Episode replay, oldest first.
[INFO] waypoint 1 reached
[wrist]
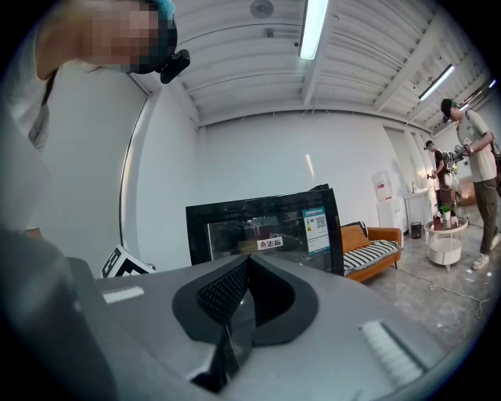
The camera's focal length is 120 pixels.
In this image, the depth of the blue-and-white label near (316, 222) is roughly 28.0 centimetres.
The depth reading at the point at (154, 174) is 92.1 centimetres.
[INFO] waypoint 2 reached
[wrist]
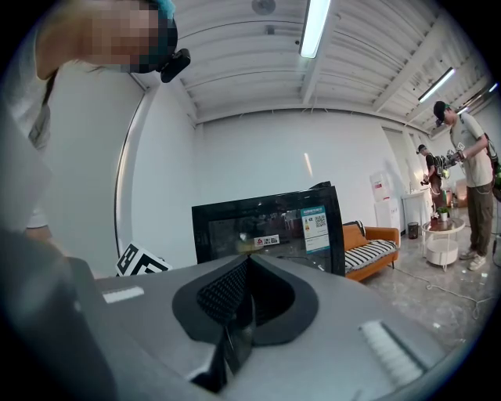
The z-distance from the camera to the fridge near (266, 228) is 28.5 centimetres.
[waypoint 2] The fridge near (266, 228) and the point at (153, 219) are 105.1 centimetres apart.
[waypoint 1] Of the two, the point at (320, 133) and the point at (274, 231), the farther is the point at (320, 133).
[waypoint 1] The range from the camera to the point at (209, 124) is 200.0 centimetres.
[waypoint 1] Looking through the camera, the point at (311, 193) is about 29.2 centimetres away.
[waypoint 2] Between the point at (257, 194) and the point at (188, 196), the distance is 94.9 centimetres.
